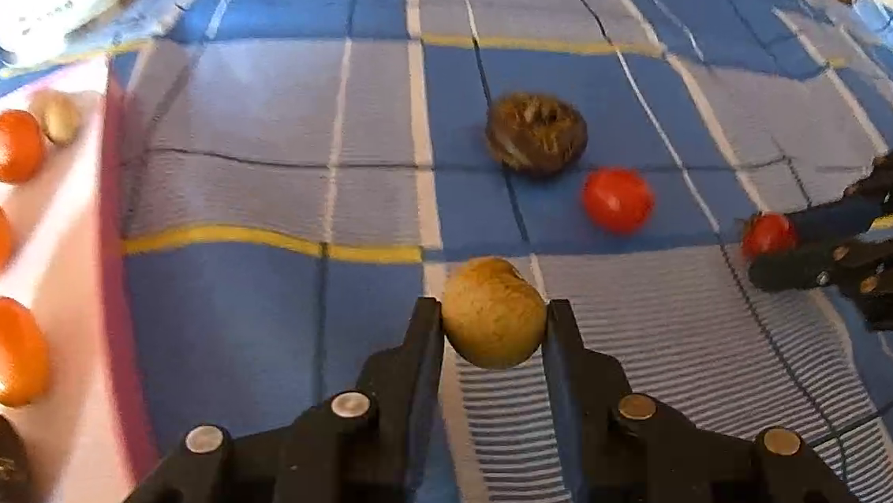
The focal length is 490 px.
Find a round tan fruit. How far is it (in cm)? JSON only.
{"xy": [494, 311], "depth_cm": 10.6}
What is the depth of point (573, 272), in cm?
18.5
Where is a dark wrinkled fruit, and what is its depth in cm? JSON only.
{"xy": [535, 135], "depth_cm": 20.9}
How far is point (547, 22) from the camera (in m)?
0.322
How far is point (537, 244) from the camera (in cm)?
19.3
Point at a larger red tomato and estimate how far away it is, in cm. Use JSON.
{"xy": [616, 198], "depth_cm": 19.2}
